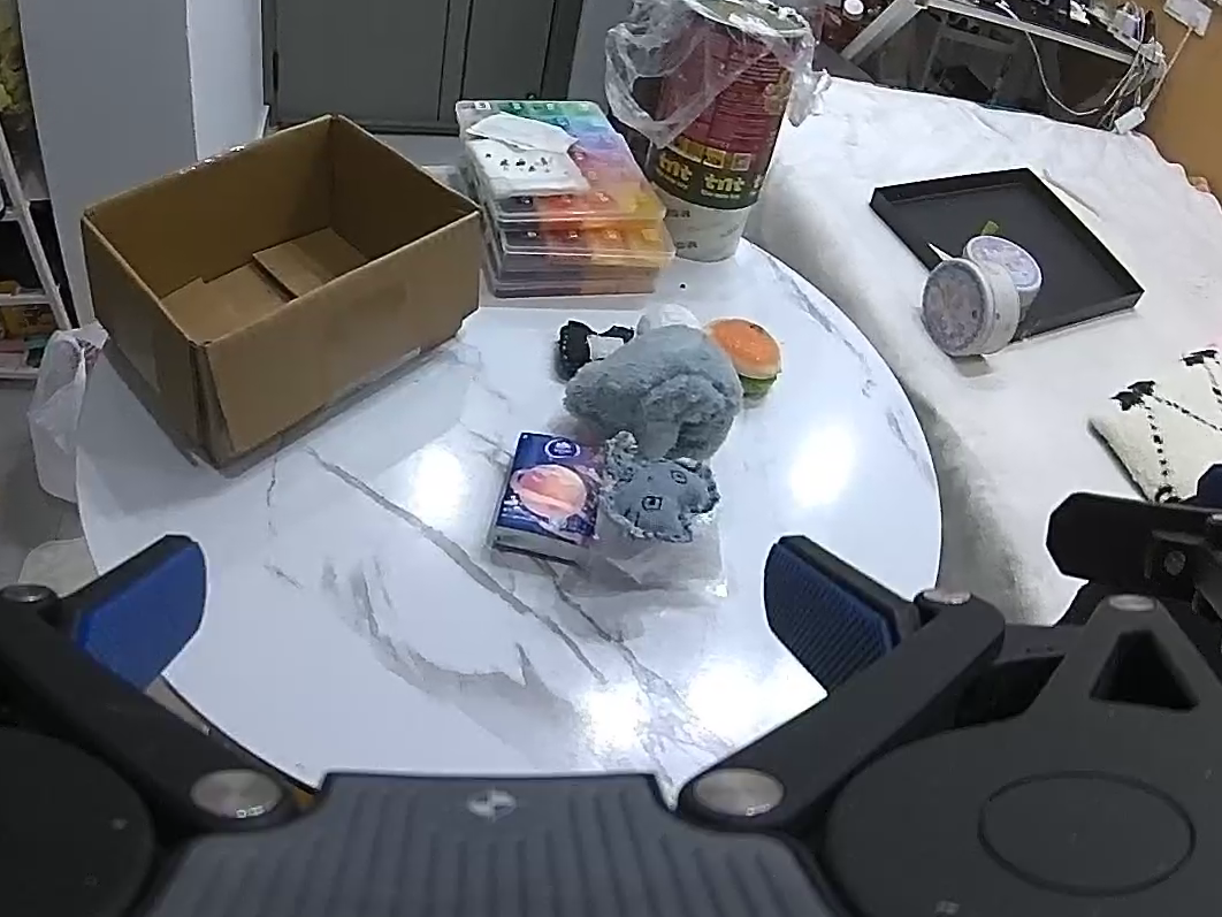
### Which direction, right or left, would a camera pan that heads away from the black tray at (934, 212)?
Left.

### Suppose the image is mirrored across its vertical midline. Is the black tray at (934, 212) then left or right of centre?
Left.

